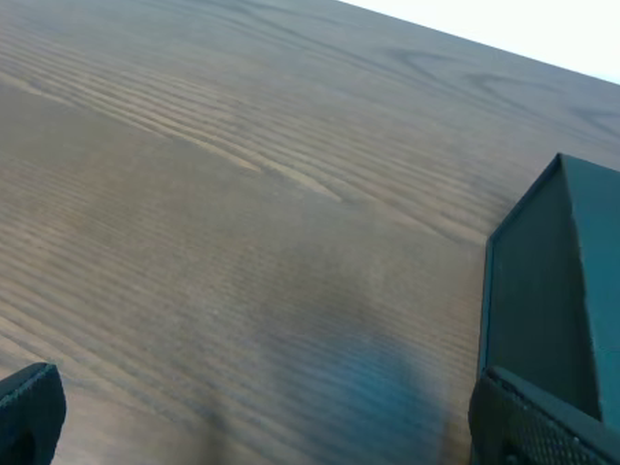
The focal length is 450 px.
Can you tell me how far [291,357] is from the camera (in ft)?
0.78

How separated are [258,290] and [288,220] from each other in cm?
6.0

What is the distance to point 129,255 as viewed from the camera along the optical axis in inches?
10.05

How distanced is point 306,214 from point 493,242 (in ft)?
0.43

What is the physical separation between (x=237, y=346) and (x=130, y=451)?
7.1cm

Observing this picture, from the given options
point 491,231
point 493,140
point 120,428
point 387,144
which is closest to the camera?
point 120,428

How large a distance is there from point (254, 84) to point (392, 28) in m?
0.23

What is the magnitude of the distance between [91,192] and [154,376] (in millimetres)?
135

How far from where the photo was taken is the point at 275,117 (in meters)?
0.38

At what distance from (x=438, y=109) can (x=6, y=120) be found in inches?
14.60

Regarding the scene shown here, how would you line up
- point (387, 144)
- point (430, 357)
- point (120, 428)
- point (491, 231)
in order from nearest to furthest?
point (120, 428)
point (430, 357)
point (491, 231)
point (387, 144)

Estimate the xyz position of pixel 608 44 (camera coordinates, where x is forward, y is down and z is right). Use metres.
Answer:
(0.544, -0.216, 0.340)

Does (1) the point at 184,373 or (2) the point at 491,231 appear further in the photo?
(2) the point at 491,231

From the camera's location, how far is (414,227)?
32.3 centimetres

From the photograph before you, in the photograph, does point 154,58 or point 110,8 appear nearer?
point 154,58

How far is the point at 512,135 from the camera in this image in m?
0.43

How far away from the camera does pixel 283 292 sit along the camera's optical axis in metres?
0.26

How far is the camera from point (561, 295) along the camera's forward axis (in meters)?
0.21

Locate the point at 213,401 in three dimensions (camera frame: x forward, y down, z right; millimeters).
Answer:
(213, 82, -47)

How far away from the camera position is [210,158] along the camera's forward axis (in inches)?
12.78

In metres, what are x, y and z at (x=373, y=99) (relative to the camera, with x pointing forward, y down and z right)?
(0.424, -0.124, 0.058)

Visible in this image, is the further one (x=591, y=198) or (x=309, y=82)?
(x=309, y=82)

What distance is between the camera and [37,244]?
24.6 cm
